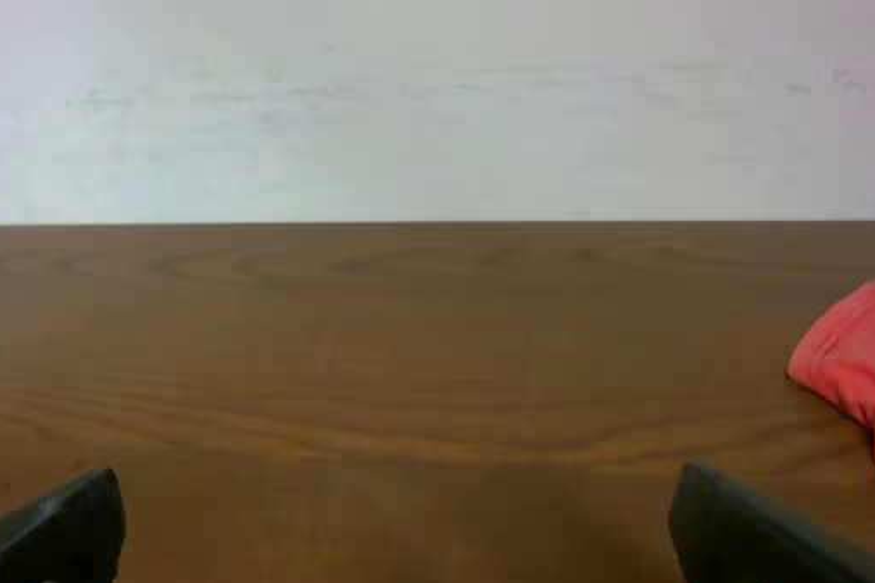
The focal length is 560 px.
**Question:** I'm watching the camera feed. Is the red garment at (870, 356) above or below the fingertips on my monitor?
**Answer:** above

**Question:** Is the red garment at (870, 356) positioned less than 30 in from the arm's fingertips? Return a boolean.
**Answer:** true

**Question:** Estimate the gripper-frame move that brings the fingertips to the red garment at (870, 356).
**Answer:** right: 11.7 in, then down: 3.9 in, then forward: 9.1 in

